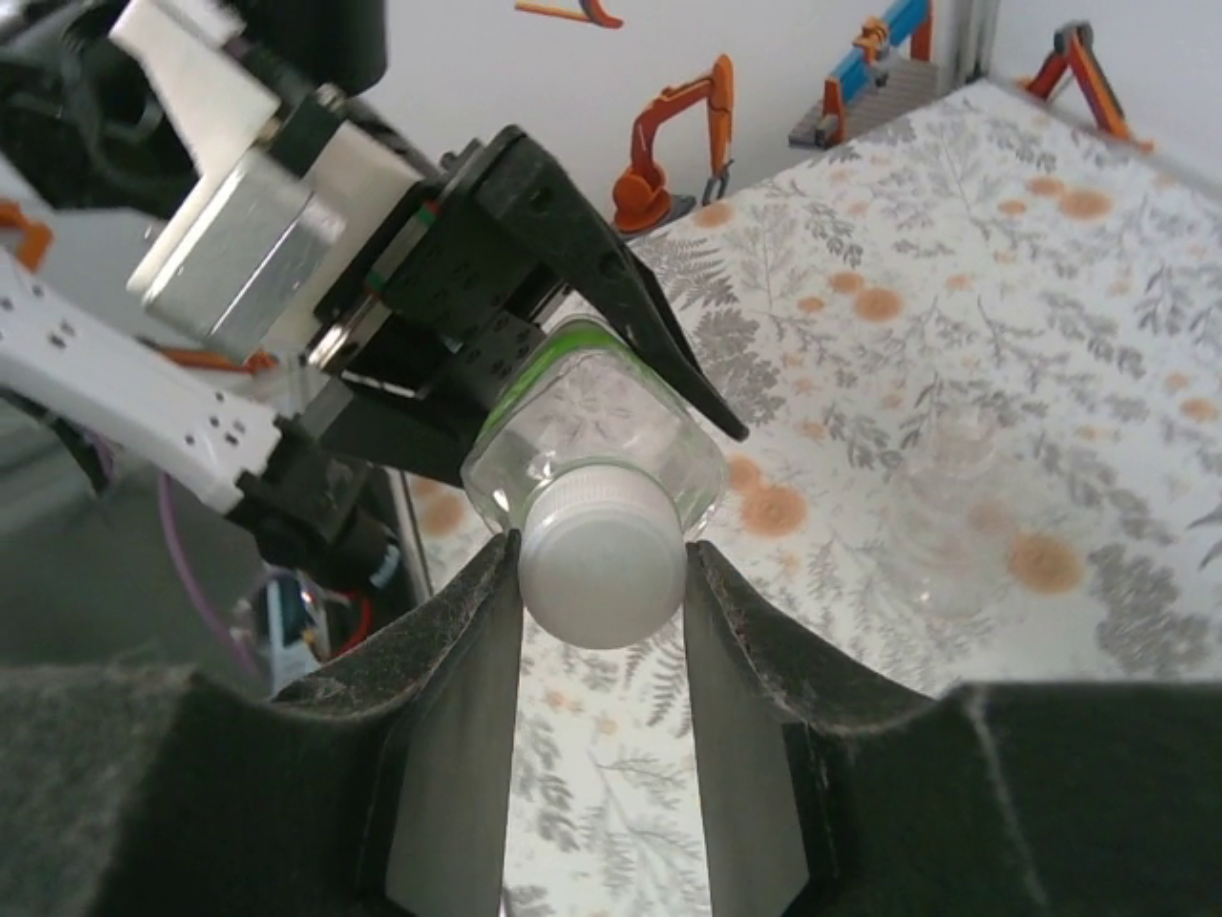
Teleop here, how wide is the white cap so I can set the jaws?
3.0cm.

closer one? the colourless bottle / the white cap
The white cap.

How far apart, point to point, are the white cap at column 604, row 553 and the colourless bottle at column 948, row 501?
29.4cm.

